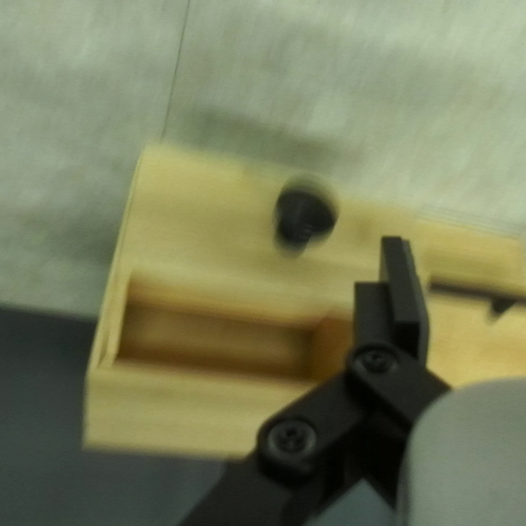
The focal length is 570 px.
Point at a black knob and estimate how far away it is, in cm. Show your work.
Pixel: (306, 212)
Opposite edges: (274, 214), (337, 214)
Apparent span = 337 − 274 = 63 px
True span ≈ 3.2 cm
Distance = focal length × true span ÷ apparent span = 570 × 3.2 ÷ 63 = 29.0 cm
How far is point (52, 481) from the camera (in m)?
0.609
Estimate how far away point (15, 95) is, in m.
0.376
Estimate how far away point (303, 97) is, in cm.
37.7
